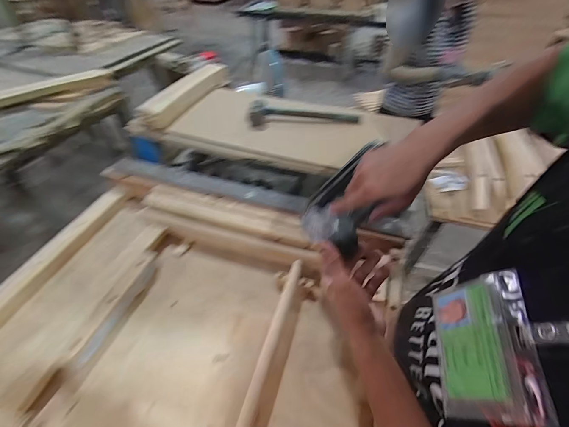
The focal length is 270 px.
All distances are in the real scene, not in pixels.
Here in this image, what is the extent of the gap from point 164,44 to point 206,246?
164.9 centimetres

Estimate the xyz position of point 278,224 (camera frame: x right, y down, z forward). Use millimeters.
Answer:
(-13, 25, 619)

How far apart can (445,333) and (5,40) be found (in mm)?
2543

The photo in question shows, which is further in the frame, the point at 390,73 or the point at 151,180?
the point at 390,73

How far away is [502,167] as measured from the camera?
923 millimetres

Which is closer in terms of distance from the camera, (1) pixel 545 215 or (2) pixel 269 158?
(1) pixel 545 215

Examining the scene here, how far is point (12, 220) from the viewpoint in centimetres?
167.2

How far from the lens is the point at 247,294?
1.900ft

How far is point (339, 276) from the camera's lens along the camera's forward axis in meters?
0.353

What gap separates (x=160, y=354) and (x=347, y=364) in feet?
1.119

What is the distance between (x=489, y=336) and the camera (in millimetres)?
201

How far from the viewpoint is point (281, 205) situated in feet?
2.146

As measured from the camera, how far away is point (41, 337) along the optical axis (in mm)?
495

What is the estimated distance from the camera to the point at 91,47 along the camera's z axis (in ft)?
5.050

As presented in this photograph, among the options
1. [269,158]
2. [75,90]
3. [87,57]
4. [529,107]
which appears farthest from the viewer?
[87,57]

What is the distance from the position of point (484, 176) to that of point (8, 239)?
249.5cm

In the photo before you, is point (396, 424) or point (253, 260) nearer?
point (396, 424)

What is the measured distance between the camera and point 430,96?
1297mm

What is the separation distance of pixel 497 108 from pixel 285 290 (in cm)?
44.8

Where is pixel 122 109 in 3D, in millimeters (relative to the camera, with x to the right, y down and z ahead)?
(-774, -494, 1299)

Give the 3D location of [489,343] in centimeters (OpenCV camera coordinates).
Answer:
(15.5, 9.8, 19.9)

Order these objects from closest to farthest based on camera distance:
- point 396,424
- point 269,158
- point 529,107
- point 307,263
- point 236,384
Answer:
point 396,424
point 529,107
point 236,384
point 307,263
point 269,158

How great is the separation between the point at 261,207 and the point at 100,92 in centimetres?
105.5
